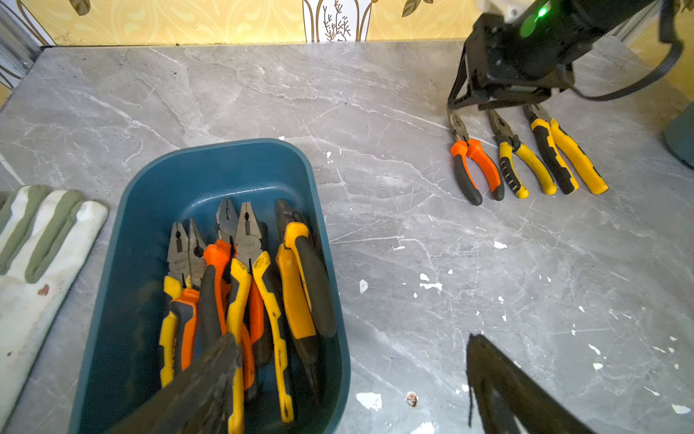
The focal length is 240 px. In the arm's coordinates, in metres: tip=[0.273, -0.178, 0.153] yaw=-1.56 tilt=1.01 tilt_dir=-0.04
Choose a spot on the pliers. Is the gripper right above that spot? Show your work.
Pliers: at (246, 251)
Where the gripper would land: (340, 354)
Offset right in the picture ≈ -0.085 m
Offset up in the picture ≈ 0.077 m
Picture right, in the arm's axes = (cos(yaw), sin(yaw)) = (cos(-1.56), sin(-1.56)) = (0.011, -1.000)
Picture up, in the arm's axes = (-sin(yaw), cos(yaw)) = (1.000, 0.011)
Move = offset right · picture right + offset up · picture up = -0.085 · (0.011, -1.000) + 0.077 · (1.000, 0.011) = (0.076, 0.086) m
Target = tip + move = (0.273, -0.178) + (0.076, 0.086) = (0.349, -0.092) m
Distance to move = √(0.076² + 0.086²) = 0.115 m
Lined up (within 0.02 m)? 0.115 ≥ 0.02, so no
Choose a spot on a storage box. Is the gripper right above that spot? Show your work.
Storage box: at (225, 169)
Where the gripper would land: (340, 354)
Offset right in the picture ≈ -0.125 m
Offset up in the picture ≈ 0.162 m
Picture right, in the arm's axes = (cos(yaw), sin(yaw)) = (cos(-1.56), sin(-1.56)) = (0.011, -1.000)
Picture up, in the arm's axes = (-sin(yaw), cos(yaw)) = (1.000, 0.011)
Move = offset right · picture right + offset up · picture up = -0.125 · (0.011, -1.000) + 0.162 · (1.000, 0.011) = (0.161, 0.127) m
Target = tip + move = (0.273, -0.178) + (0.161, 0.127) = (0.434, -0.051) m
Distance to move = √(0.161² + 0.127²) = 0.205 m
Lined up (within 0.02 m)? 0.205 ≥ 0.02, so no
